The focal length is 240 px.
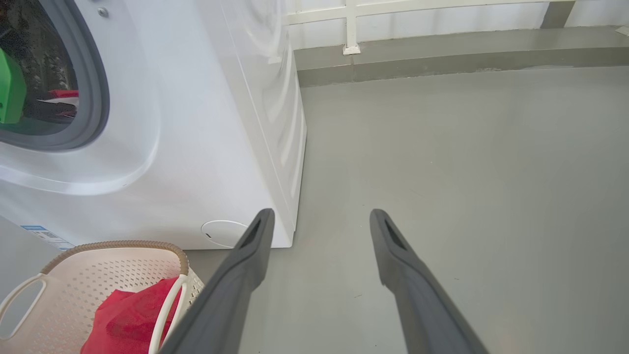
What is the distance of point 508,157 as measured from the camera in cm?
64.9

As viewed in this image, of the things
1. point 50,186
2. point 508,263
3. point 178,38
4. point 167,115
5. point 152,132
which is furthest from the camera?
point 508,263

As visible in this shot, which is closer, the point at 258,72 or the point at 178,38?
the point at 178,38

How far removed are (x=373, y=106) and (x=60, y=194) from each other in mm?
908

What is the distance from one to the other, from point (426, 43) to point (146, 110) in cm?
119.5

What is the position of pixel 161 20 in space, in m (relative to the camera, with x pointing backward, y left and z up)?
(-0.208, 0.135, 0.159)

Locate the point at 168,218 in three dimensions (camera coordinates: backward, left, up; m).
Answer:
(-0.444, 0.267, -0.038)

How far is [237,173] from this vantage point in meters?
0.350

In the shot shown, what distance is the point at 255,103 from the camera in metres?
0.330

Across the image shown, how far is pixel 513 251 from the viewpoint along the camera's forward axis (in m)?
0.478

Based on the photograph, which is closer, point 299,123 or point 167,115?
point 167,115

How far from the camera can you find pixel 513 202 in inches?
21.77

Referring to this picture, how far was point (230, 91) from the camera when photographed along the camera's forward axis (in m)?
0.261

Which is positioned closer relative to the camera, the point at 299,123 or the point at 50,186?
the point at 50,186

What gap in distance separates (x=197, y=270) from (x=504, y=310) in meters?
0.611

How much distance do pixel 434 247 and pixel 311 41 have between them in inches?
43.70

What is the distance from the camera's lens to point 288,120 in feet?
1.790

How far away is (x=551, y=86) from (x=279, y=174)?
111.0cm

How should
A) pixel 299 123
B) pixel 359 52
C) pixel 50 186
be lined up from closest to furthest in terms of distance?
1. pixel 50 186
2. pixel 299 123
3. pixel 359 52

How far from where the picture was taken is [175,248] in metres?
0.403

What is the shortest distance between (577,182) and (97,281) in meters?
1.135

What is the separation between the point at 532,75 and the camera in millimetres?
909

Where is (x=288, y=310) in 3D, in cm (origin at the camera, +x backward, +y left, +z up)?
(-46.2, 4.6, -21.7)
